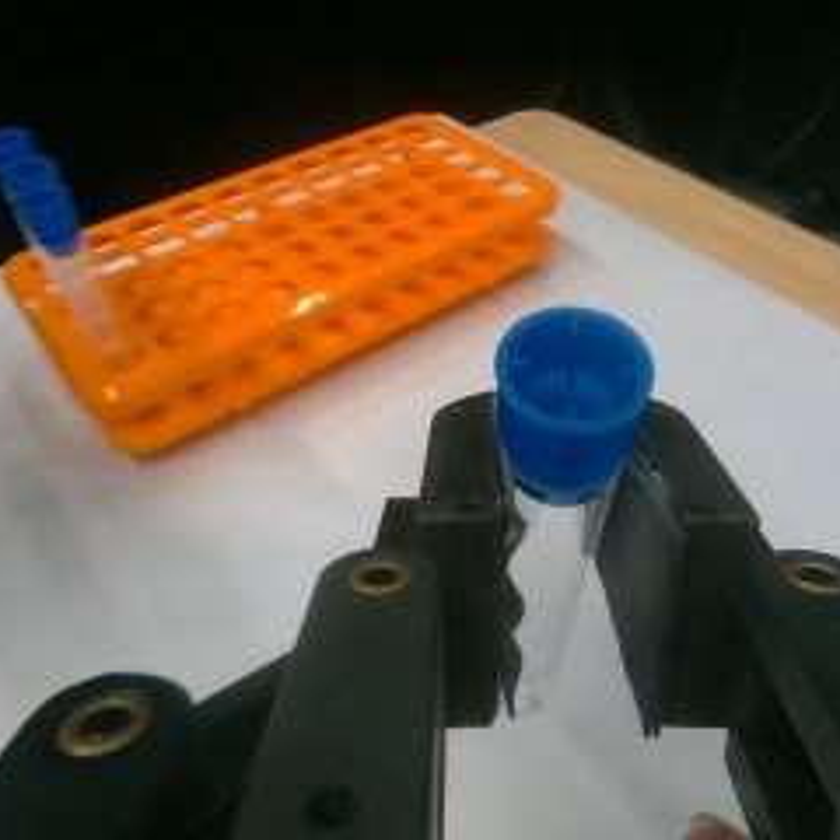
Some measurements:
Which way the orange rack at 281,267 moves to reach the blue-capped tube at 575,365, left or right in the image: right.
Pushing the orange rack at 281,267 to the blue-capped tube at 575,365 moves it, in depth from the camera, closer
